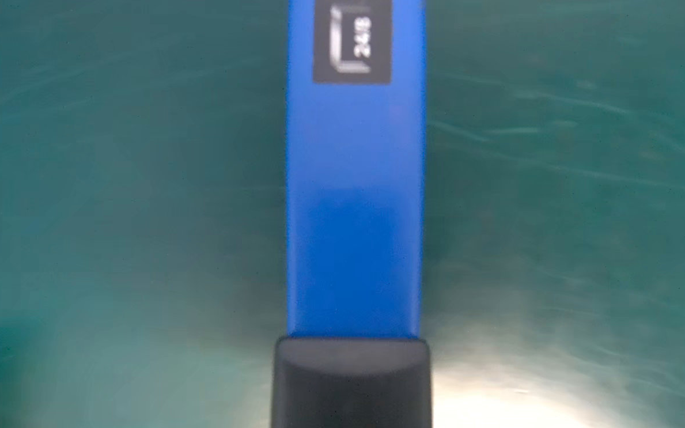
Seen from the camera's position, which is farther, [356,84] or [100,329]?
[100,329]

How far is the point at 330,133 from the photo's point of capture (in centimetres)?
6.8

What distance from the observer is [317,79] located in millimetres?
68

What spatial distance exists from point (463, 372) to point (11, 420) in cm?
15.5

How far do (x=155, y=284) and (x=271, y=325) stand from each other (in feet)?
0.128

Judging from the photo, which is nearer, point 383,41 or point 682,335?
point 383,41

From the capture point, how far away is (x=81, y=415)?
132 millimetres

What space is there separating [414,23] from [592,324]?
0.311ft

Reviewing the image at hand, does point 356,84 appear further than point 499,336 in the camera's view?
No

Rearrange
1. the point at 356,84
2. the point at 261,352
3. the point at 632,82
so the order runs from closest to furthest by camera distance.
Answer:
the point at 356,84, the point at 632,82, the point at 261,352

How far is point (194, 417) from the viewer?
0.128 m

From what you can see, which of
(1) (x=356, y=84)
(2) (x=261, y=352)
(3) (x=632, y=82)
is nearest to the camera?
(1) (x=356, y=84)

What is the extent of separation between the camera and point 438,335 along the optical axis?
0.379 feet

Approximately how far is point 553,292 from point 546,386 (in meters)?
0.027

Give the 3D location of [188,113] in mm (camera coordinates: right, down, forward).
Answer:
(-45, -27, 114)

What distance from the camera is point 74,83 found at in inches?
4.59

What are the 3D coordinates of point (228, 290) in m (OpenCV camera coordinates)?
(-0.035, 0.022, 0.120)

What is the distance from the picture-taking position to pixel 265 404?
0.408ft

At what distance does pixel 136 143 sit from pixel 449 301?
0.103m

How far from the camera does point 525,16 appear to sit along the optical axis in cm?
10.1

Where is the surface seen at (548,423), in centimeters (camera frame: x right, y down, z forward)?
(6.2, 5.9, 11.6)

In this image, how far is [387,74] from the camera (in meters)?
0.068

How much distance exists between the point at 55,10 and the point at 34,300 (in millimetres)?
85
